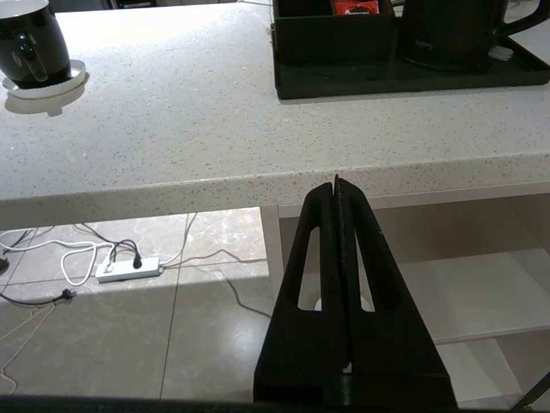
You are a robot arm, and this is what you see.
(1) From where this photo was taken, how far away is point [457, 76]?
Solution: roughly 0.45 m
(2) is point [499, 108] closer than 0.78 m to the camera
Solution: yep
(3) Out of point [87, 373] and point [195, 222], which is closer in?
Solution: point [87, 373]
(4) How much distance lies between point [82, 279] and point [499, 108], point to point?
Solution: roughly 1.42 m
(5) Please report the distance between the lens and point [82, 279].
Solution: roughly 1.38 m
(6) Next, the distance between point [90, 250] and point [245, 233].
Solution: roughly 0.60 m
